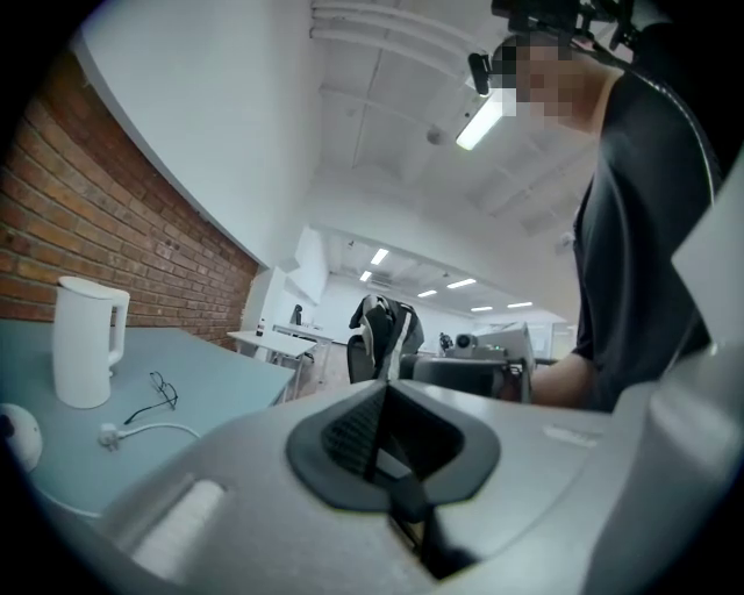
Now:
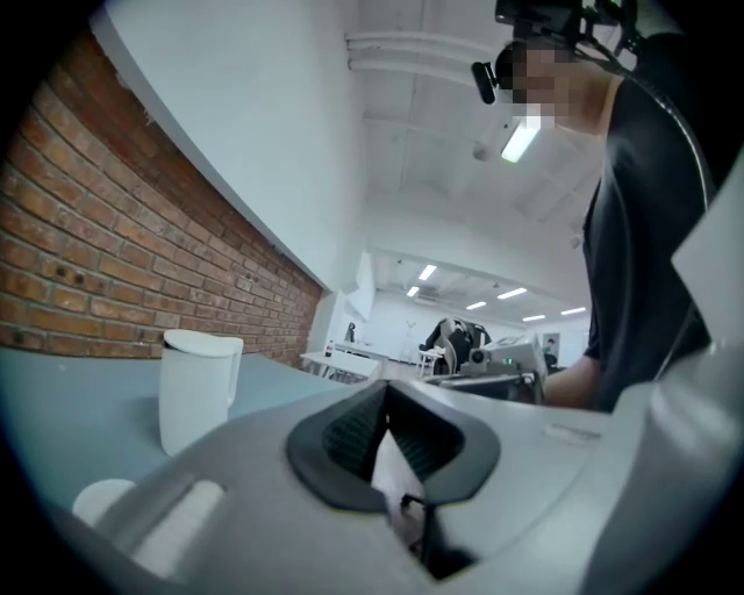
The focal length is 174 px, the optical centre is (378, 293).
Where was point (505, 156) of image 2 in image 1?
[459, 143]
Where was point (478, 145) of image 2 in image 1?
[433, 129]
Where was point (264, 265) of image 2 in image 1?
[186, 232]
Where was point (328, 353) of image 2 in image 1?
[259, 333]
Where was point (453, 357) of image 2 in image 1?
[370, 335]
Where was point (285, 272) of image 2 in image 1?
[211, 242]
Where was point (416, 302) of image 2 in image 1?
[369, 288]
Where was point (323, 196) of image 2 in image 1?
[259, 164]
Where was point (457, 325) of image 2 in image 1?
[379, 302]
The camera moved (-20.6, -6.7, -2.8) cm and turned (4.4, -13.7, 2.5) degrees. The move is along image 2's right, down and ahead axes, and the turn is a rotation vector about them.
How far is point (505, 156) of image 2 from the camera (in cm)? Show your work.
Match in image 1: (459, 143)
Lens distortion: too large to triangulate
Depth ≈ 118.1 cm
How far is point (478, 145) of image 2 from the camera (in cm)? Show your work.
Match in image 1: (433, 129)
Lens distortion: too large to triangulate
Depth ≈ 125.2 cm
